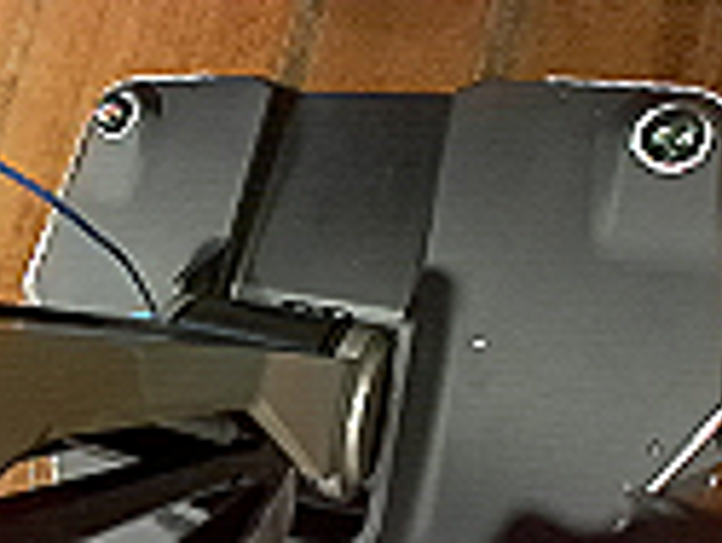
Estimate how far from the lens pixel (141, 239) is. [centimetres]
52.5
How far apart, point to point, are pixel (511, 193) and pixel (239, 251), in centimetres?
25.6
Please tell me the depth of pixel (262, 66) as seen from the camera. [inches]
33.4
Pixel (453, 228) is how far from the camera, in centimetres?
41.7
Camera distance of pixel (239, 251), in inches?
19.8
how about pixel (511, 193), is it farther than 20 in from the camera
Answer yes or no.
No
